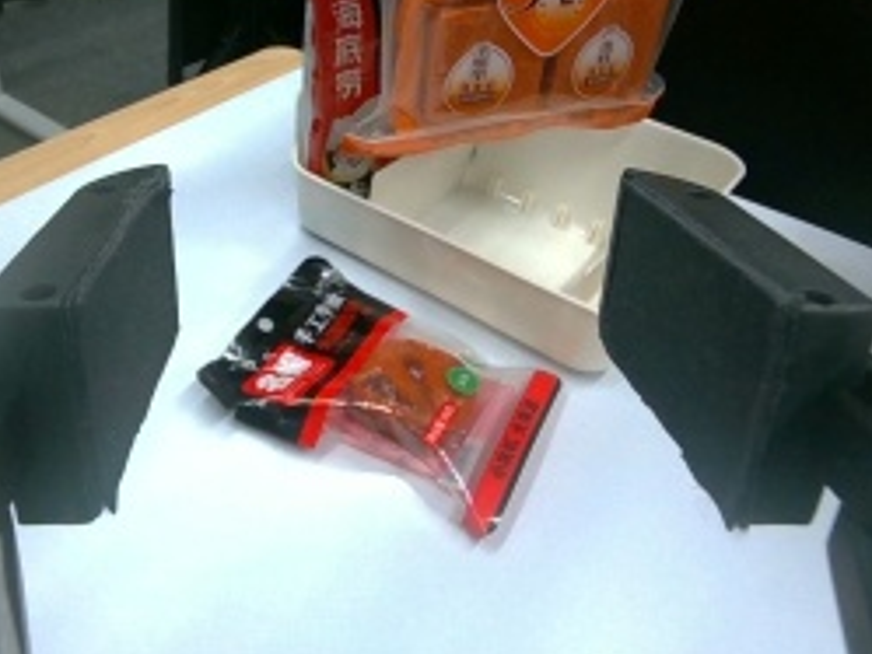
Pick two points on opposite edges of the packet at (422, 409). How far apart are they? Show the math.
Real size ≈ 15.2 cm
Edge pixels: (250, 324), (523, 460)
Size in the image = √((523 − 250)² + (460 − 324)²) = 305 px
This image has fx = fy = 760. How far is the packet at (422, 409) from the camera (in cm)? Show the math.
Depth = focal length × real size ÷ size in the image = 760 × 15.2 ÷ 305 = 37.9 cm
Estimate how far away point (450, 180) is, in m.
0.520
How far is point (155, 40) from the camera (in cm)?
231.0
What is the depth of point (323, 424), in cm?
35.3
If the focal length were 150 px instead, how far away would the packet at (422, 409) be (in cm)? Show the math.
Depth = focal length × real size ÷ size in the image = 150 × 15.2 ÷ 305 = 7.5 cm
